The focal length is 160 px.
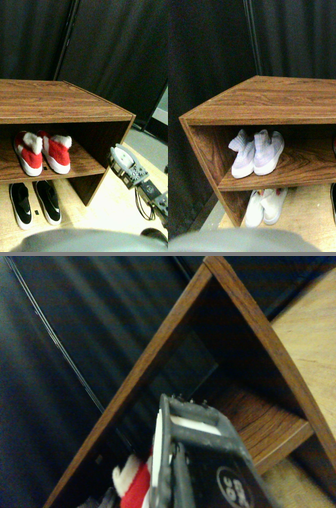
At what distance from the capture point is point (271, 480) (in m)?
0.268
